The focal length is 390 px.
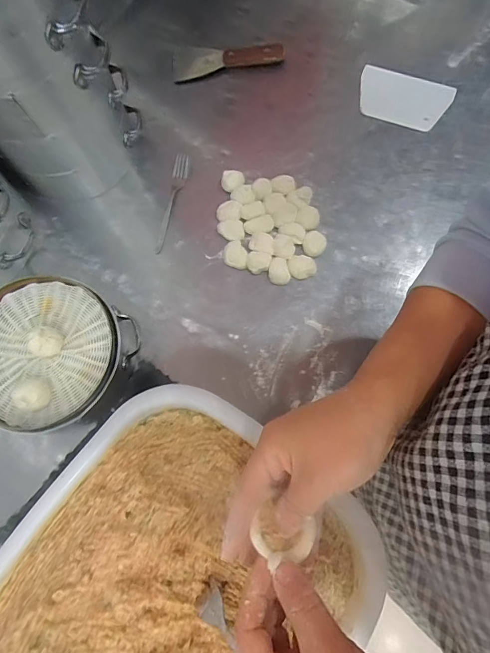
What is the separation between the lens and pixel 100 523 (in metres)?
0.341

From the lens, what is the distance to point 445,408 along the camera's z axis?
0.242 meters

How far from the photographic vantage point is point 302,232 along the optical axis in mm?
558

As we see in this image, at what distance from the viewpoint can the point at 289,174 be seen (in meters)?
0.601

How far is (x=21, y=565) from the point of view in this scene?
359 millimetres

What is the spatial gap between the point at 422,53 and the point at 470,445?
0.724 metres

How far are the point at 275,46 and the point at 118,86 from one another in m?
0.286

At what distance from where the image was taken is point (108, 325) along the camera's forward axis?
0.477m

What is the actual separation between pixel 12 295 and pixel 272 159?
1.385ft

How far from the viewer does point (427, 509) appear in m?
0.240

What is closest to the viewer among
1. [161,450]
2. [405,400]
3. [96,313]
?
[405,400]

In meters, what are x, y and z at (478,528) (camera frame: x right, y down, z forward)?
(0.123, 0.106, 0.203)

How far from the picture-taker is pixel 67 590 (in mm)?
318

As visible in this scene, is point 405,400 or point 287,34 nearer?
point 405,400

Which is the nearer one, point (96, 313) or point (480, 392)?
point (480, 392)

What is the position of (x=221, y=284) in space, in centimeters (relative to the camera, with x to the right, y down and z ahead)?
(-3.4, -6.0, 56.0)

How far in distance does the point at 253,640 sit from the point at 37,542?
9.63 inches

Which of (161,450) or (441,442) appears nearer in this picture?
(441,442)

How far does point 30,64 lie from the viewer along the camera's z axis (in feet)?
1.450

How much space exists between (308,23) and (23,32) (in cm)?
49.2

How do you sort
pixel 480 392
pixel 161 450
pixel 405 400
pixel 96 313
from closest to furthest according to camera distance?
pixel 480 392 < pixel 405 400 < pixel 161 450 < pixel 96 313

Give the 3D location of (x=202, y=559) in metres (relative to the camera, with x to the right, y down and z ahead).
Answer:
(-0.037, 0.202, 0.336)

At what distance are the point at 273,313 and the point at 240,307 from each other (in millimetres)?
47
